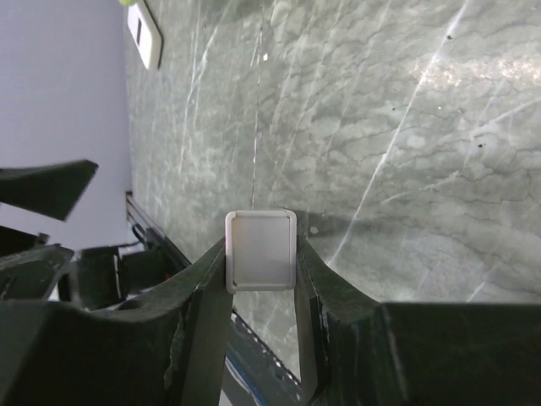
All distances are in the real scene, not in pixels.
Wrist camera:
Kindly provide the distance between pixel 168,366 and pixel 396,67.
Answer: Around 17.1 centimetres.
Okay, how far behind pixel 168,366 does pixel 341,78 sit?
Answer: Around 14.3 centimetres.
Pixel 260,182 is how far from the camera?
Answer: Around 29.1 centimetres.
